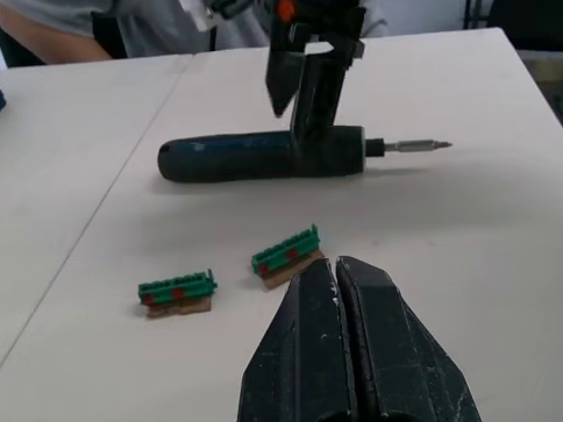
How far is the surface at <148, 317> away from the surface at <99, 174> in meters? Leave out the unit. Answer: 0.189
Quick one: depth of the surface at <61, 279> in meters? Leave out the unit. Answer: 0.311
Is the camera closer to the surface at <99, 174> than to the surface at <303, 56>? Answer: no
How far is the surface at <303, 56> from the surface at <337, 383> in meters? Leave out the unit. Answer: 0.247
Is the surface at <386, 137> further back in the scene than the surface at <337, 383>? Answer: yes
